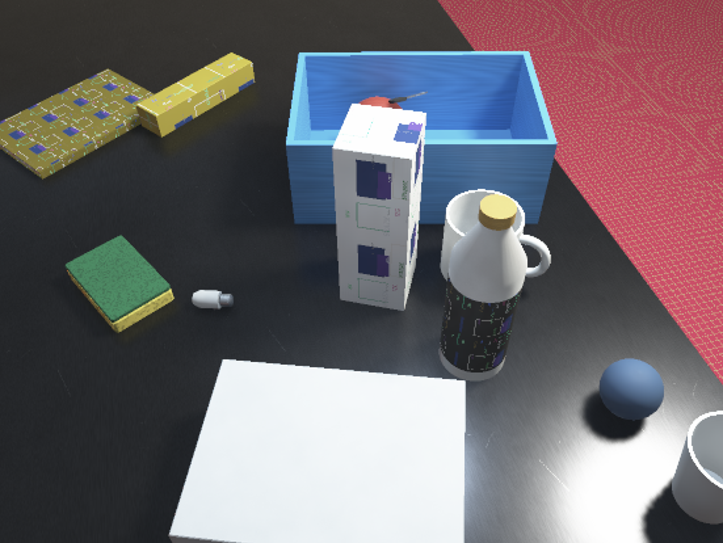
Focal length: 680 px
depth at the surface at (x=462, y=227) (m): 0.786
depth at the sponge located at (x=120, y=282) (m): 0.742
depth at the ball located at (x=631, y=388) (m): 0.611
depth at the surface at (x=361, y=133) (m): 0.614
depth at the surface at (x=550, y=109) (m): 2.402
